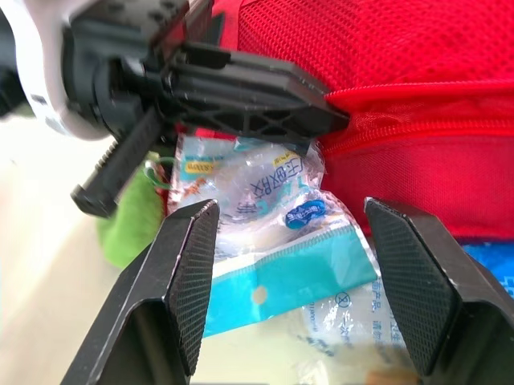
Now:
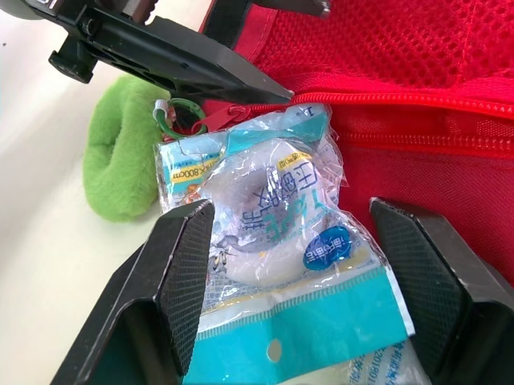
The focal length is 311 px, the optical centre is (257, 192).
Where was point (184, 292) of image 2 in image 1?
on the gripper
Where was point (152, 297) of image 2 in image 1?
on the gripper
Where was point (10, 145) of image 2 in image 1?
[27, 244]
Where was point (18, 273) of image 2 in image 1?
[49, 354]
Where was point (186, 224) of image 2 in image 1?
on the gripper
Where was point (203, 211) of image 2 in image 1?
on the gripper
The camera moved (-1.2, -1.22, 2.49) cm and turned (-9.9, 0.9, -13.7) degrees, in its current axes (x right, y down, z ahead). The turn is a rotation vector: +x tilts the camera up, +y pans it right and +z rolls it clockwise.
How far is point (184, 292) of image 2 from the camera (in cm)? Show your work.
Match in image 1: it moves with the camera, so can't triangulate
Depth ≈ 7.0 cm
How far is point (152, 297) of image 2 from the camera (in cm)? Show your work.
Match in image 1: it moves with the camera, so can't triangulate
Depth ≈ 5.7 cm
